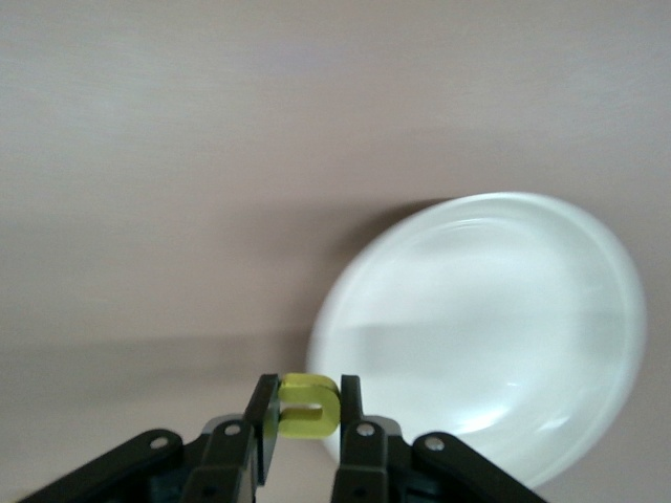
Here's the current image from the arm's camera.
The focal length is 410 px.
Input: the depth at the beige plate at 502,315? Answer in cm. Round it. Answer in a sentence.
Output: The depth of the beige plate at 502,315 is 25 cm.
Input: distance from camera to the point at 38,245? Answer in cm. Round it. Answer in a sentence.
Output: Relative to the camera, the point at 38,245 sits at a depth of 22 cm.
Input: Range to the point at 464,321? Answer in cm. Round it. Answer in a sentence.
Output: Along the camera's viewing axis, the point at 464,321 is 25 cm out.
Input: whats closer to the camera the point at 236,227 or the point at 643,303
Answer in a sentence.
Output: Between the point at 236,227 and the point at 643,303, the one closer to the camera is the point at 236,227.
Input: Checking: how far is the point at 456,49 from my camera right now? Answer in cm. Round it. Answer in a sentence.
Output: The distance from the camera to the point at 456,49 is 22 cm.
